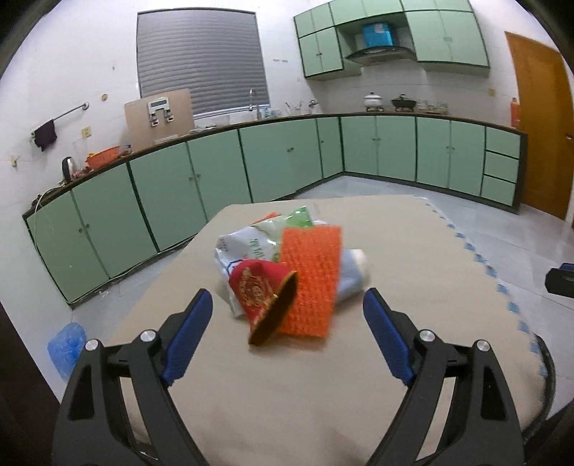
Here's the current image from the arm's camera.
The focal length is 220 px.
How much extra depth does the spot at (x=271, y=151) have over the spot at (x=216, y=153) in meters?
Approximately 0.31 m

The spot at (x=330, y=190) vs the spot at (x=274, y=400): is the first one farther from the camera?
Yep

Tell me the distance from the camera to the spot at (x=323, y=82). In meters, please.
Approximately 2.64 m

